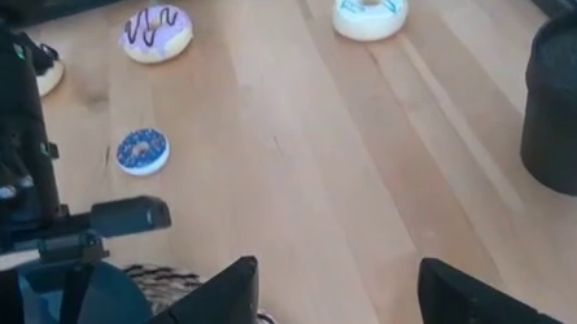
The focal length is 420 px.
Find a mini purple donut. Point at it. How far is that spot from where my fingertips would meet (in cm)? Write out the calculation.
Where the fingertips would meet: at (343, 287), depth ≈ 10.9 cm
Mini purple donut: at (157, 35), depth ≈ 48.1 cm
Ahead = object depth - fingertip depth = 48.1 - 10.9 = 37.2 cm
Right of the fingertips ≈ -17.8 cm
Down from the fingertips ≈ -22.7 cm
Straight-line distance = sqrt(ahead^2 + right^2 + down^2) = sqrt(37.2^2 + (-17.8)^2 + (-22.7)^2) = 47.1 cm
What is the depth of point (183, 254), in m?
0.345
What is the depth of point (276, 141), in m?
0.400
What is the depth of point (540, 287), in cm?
29.2
